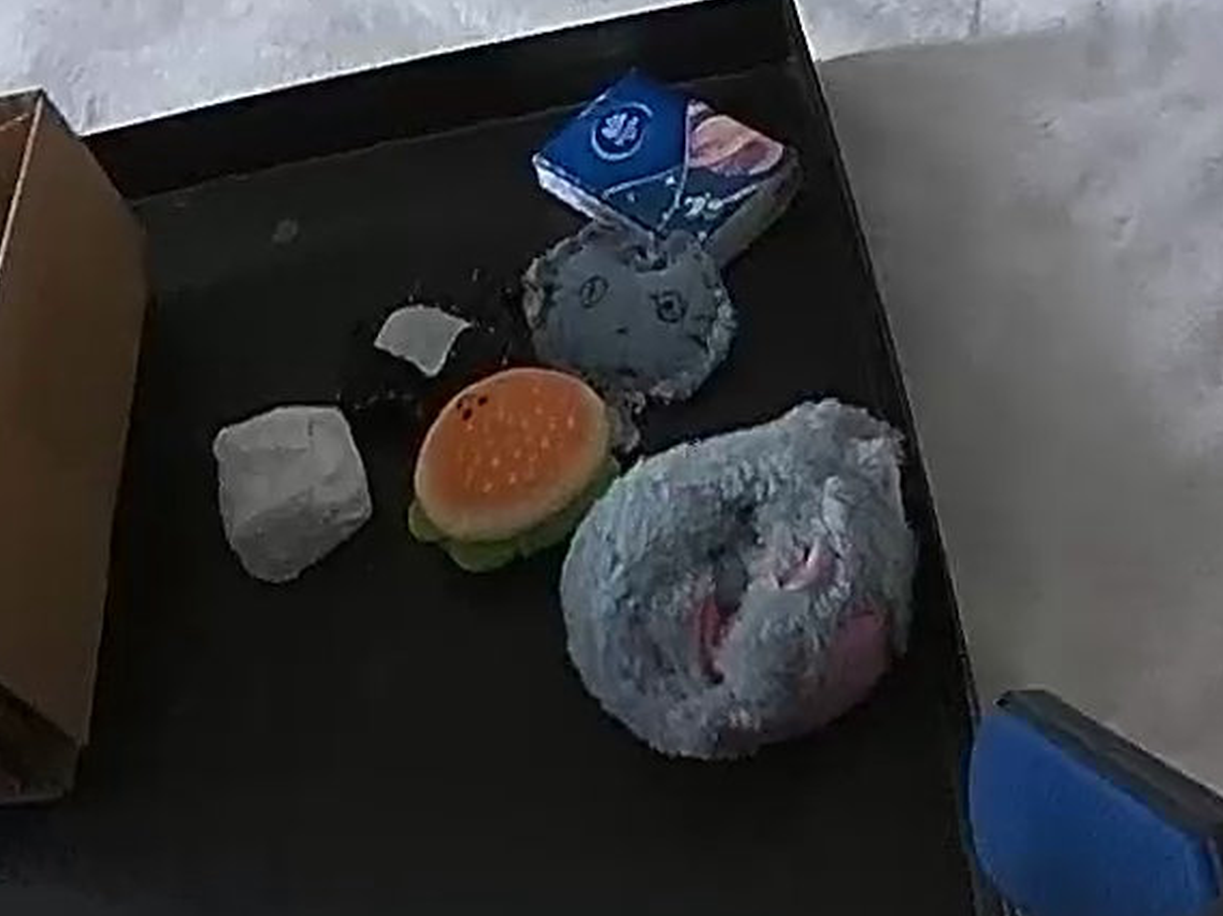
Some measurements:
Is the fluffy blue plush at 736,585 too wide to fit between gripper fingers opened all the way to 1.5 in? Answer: Yes
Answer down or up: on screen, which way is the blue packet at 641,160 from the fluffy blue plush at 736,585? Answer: Up
